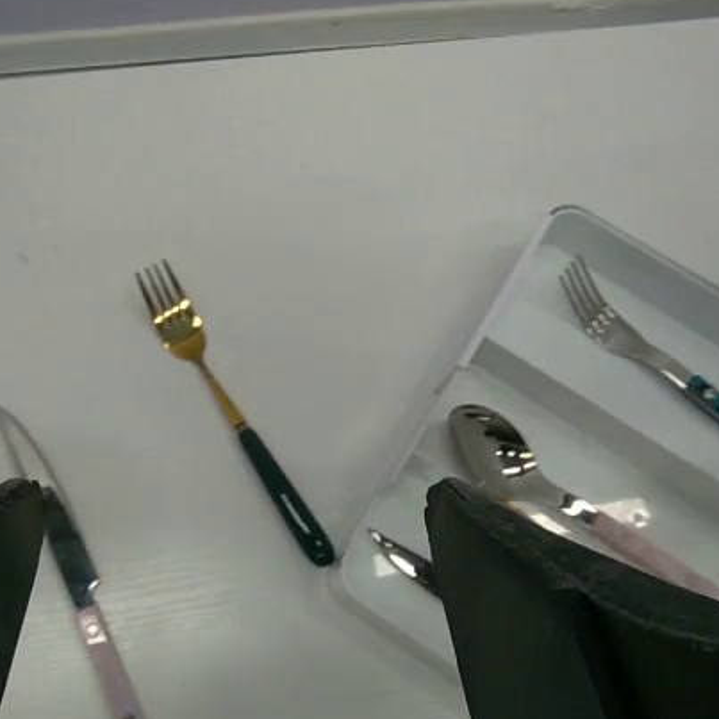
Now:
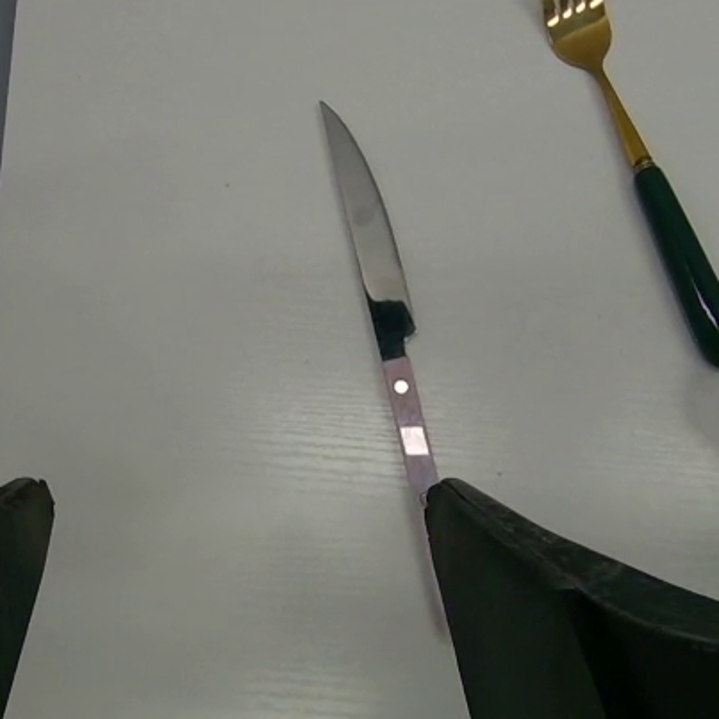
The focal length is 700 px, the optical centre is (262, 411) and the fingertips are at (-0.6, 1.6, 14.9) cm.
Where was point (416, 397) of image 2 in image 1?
[107, 635]
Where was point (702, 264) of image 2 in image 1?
[291, 491]
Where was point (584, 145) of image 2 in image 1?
[199, 415]
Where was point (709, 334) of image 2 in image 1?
[306, 541]
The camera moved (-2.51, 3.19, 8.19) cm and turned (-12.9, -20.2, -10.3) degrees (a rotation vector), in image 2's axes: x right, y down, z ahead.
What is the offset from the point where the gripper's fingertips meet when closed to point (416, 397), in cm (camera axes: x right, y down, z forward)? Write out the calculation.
In image 1: (107, 635)
Lens distortion: small
With the camera's turn undone = (107, 635) rotated by (12.9, 20.2, 10.3) degrees = (336, 459)
Parallax in x = 336 - 416 = -80 px
Pixels from centre = 336 - 262 = 74 px
Depth = (focal length * move right - pixels from centre * move ahead) / parallax = (700 * (-2.51) - 74 * 8.19) / (-80) = (-1757 - 606.06) / (-80) = -2363.06 / (-80) = 29.5 cm
Right of the camera = (x - centre x) * depth / focal length = (416 - 262) * 29.5 / 700 = 6.5 cm
Down from the camera = (y - centre y) * depth / focal length = (397 - 411) * 29.5 / 700 = -0.6 cm
From the fingertips = (right, down, depth) - fingertips = (6.5, -0.6, 29.5) - (-0.6, 1.6, 14.9) = (7.1, -2.2, 14.6) cm
Between the fingers? no
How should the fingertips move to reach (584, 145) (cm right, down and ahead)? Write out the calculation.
In image 1: (199, 415)
Lens distortion: small
With the camera's turn undone = (199, 415) rotated by (12.9, 20.2, 10.3) degrees = (467, 263)
Parallax in y = 263 - 145 = 118 px
Pixels from centre = 263 - 411 = -148 px
Depth = (focal length * move down - pixels from centre * move ahead) / parallax = (700 * 3.19 - (-148) * 8.19) / 118 = (2233 - (-1212.12)) / 118 = 3445.12 / 118 = 29.2 cm
Right of the camera ~ 13.6 cm
Down from the camera ~ -11.2 cm
From the fingertips = (right, down, depth) - fingertips = (13.6, -11.2, 29.2) - (-0.6, 1.6, 14.9) = (14.2, -12.8, 14.3) cm
Between the fingers? no
